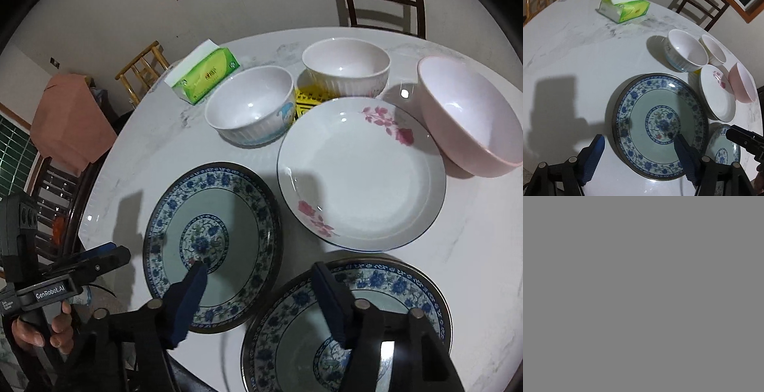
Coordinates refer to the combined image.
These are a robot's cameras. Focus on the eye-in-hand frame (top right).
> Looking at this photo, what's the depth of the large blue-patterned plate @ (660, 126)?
20.4 centimetres
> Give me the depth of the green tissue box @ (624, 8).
24.4 centimetres
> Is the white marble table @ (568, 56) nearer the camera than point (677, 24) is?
yes
